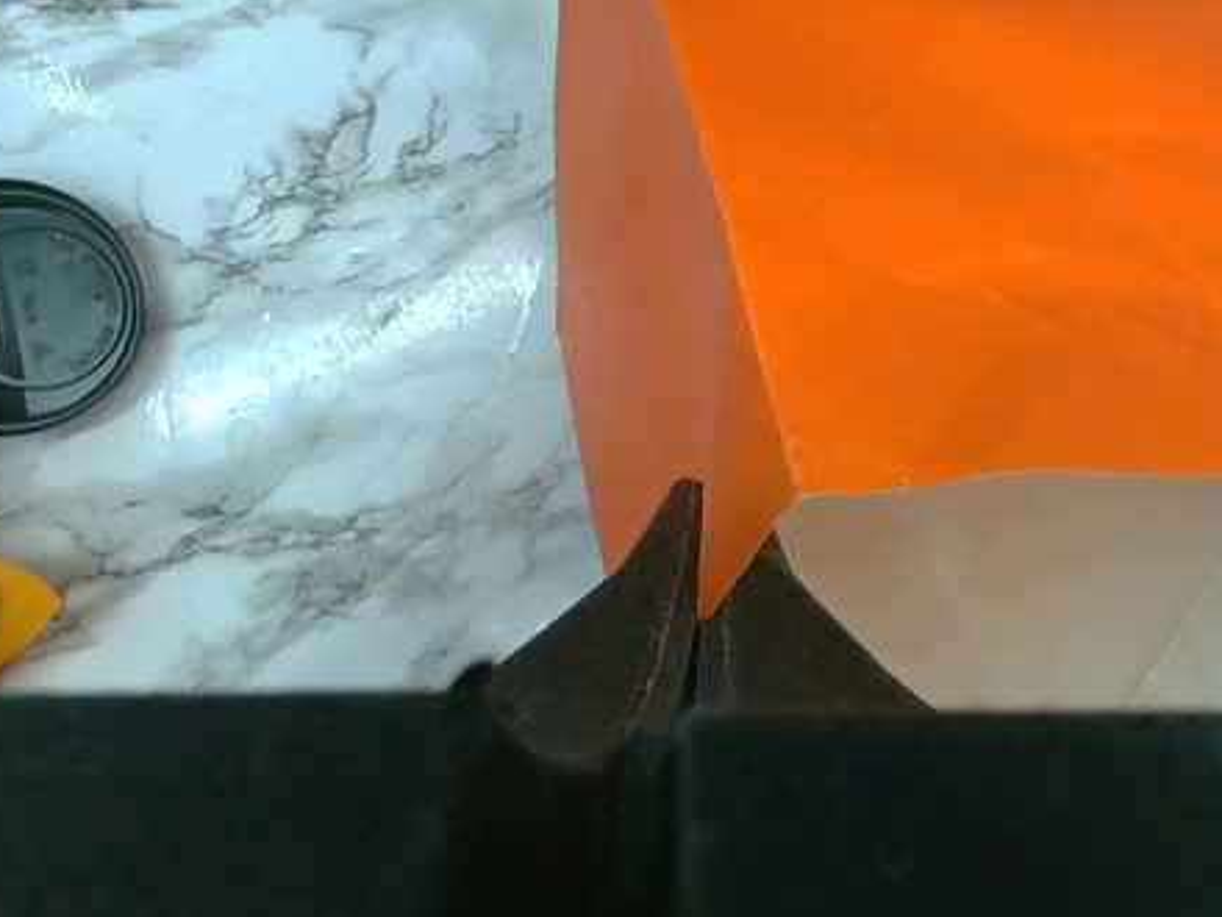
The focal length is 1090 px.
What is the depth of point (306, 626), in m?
0.41
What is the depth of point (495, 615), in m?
0.42
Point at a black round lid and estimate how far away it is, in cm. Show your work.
Location: (9, 298)
Edge pixels: (6, 182), (6, 434)
Span in pixels = 434 - 182 = 252 px
True span ≈ 9.1 cm
Distance = focal length · true span / span in pixels = 1090 · 9.1 / 252 = 39.4 cm
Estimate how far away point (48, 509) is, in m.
0.40
